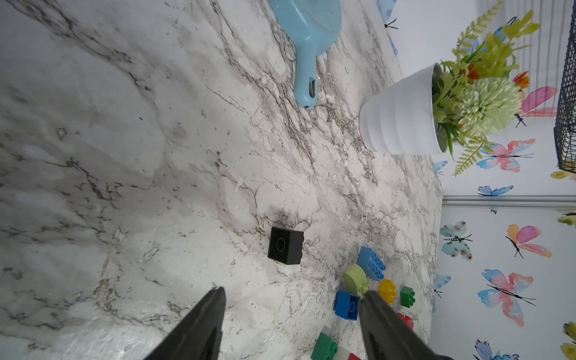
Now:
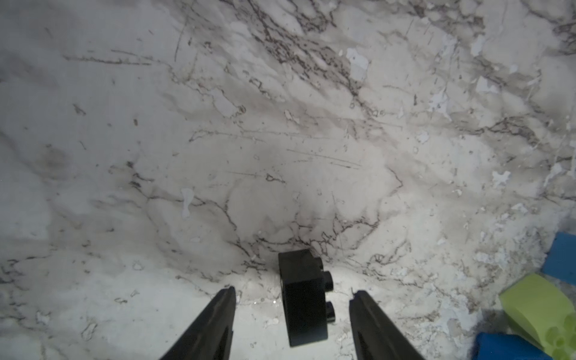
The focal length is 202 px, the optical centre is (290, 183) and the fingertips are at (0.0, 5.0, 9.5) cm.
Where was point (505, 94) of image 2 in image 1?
[351, 184]
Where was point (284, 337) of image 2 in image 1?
[263, 279]
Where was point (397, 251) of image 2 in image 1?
[315, 240]
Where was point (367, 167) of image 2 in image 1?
[311, 196]
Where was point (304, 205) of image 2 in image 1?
[286, 205]
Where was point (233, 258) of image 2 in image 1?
[251, 224]
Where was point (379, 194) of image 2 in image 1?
[313, 210]
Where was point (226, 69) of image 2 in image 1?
[272, 130]
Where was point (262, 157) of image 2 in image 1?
[276, 175]
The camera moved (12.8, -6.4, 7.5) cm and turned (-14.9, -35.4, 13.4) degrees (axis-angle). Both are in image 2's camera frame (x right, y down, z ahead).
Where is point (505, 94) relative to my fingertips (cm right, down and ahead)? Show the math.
Same point in image 1: (351, 184)
Lens distortion: small
Corrected for the turn = (351, 184) rotated by (14.9, 35.4, -13.4) degrees = (550, 68)
Disparity in x = 550 − 505 = 45 px
Pixels from centre = 550 − 290 = 260 px
Depth = (focal length × move right − pixels from centre × move ahead) ÷ disparity = (202 × 12.8 − 260 × 7.5) ÷ 45 = (2585.6 − 1950) ÷ 45 = 635.6 ÷ 45 = 14.1 cm
Right of the camera ≈ 15.0 cm
Down from the camera ≈ -5.9 cm
From the fingertips = (right, down, depth) − fingertips = (15.0, -5.9, 14.1) − (0.0, 5.0, 9.5) = (15.0, -10.9, 4.6) cm
Is that point where the fingertips would close? no
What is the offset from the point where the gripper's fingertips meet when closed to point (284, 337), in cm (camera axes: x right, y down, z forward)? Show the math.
Same point in image 1: (263, 279)
Lens distortion: small
Corrected for the turn = (263, 279) rotated by (14.9, 35.4, -13.4) degrees = (412, 217)
Disparity in x = 412 − 284 = 128 px
Pixels from centre = 412 − 290 = 122 px
Depth = (focal length × move right − pixels from centre × move ahead) ÷ disparity = (202 × 12.8 − 122 × 7.5) ÷ 128 = (2585.6 − 915) ÷ 128 = 1670.6 ÷ 128 = 13.1 cm
Right of the camera ≈ -0.4 cm
Down from the camera ≈ 9.3 cm
From the fingertips = (right, down, depth) − fingertips = (-0.4, 9.3, 13.1) − (0.0, 5.0, 9.5) = (-0.4, 4.3, 3.6) cm
Is that point where the fingertips would close? no
